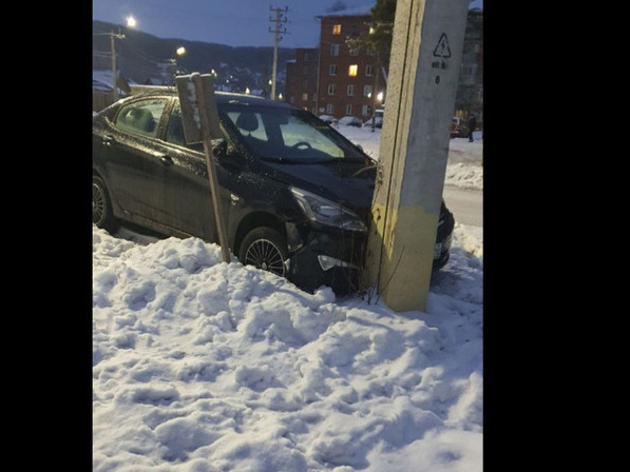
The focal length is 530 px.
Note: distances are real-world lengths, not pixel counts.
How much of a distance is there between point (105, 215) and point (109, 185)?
15.0 inches

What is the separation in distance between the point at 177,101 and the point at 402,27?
2.80 m

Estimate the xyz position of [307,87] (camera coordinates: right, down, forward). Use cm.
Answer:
(-102, -1999, 7210)

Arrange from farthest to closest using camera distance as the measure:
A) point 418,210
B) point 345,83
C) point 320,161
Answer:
point 345,83 > point 320,161 > point 418,210

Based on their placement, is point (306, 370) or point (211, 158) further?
point (211, 158)

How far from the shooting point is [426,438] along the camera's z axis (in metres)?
3.03

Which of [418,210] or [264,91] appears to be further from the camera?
[264,91]

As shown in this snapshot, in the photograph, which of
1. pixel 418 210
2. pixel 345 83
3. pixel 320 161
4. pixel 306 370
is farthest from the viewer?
pixel 345 83

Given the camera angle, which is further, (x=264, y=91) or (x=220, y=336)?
(x=264, y=91)

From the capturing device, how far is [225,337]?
4.01m

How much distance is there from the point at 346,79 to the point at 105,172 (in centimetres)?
5522

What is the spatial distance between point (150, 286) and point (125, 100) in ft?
8.82

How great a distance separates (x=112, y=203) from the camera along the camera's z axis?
6185 mm

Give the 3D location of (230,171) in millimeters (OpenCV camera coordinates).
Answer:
(-820, -631, 5134)

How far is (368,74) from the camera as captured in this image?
57801 millimetres

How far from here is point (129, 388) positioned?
320 cm

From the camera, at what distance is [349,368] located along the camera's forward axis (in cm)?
373

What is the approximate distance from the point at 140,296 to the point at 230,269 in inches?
32.7

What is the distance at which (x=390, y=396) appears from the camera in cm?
343

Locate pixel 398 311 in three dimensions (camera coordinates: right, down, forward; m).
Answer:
(0.70, 0.63, 4.48)

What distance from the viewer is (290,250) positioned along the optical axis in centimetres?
467

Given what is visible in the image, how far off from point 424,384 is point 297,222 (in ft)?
5.72

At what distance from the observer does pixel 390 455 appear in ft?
9.35
